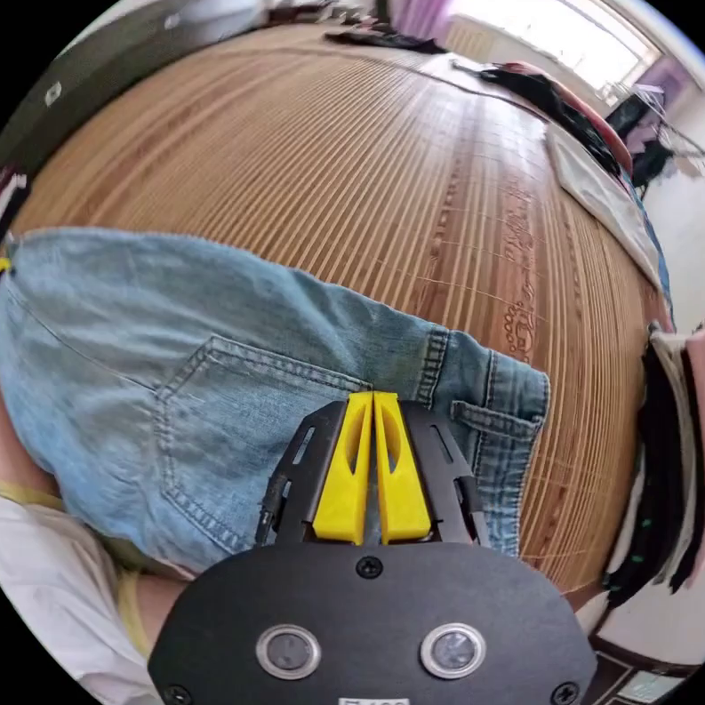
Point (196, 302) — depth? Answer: 10.5 inches.
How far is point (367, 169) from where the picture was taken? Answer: 14.6 inches.
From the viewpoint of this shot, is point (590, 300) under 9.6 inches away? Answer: Nope.
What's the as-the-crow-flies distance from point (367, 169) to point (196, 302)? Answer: 13.5 inches.
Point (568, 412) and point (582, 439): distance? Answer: 2.2 inches.
